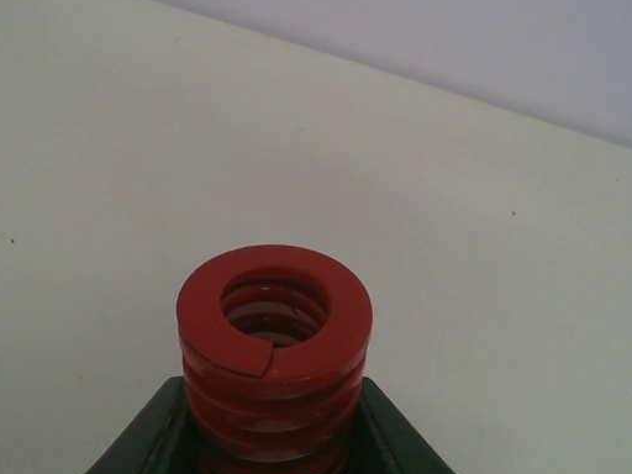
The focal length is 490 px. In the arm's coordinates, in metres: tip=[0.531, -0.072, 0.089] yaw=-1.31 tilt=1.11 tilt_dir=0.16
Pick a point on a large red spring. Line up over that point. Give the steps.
Large red spring: pixel (274, 317)
Where the gripper would land: (272, 409)
Offset right in the picture: about -0.003 m
Offset up in the picture: about 0.013 m
Picture right, in the arm's axes = (cos(yaw), sin(yaw)) = (cos(-1.31), sin(-1.31)) = (0.258, -0.966)
Picture up, in the arm's axes = (-sin(yaw), cos(yaw)) = (0.966, 0.258)
Move = offset right * picture right + offset up * picture up = -0.003 * (0.258, -0.966) + 0.013 * (0.966, 0.258) = (0.012, 0.006) m
Goal = tip + move = (0.531, -0.072) + (0.012, 0.006) = (0.543, -0.066) m
Distance to move = sqrt(0.012^2 + 0.006^2) = 0.013 m
Lined up before the move (within 0.02 m)? 0.013 < 0.02, so yes
